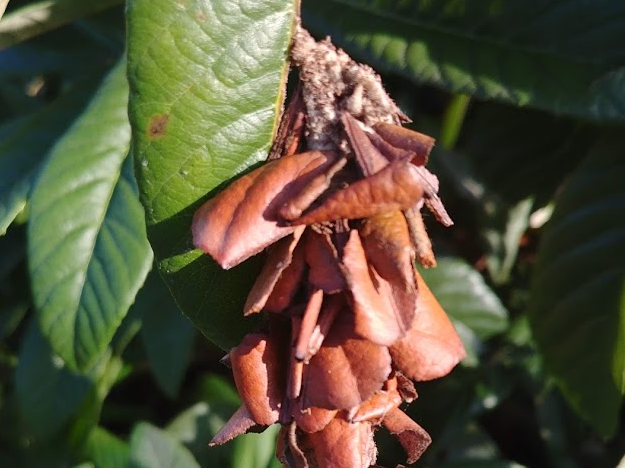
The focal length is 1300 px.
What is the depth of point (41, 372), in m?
0.31
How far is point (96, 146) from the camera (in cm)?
23.9
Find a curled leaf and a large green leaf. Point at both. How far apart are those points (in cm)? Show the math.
Curled leaf: pixel (260, 206), depth: about 16.0 cm
Large green leaf: pixel (86, 230), depth: about 24.1 cm
Gap in the image plane: about 3.3 cm
Depth gap = 24.1 - 16.0 = 8.1 cm
Distance = sqrt(gap in the image plane^2 + depth gap^2) = sqrt(3.3^2 + 8.1^2) = 8.7 cm
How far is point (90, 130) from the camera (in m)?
0.24
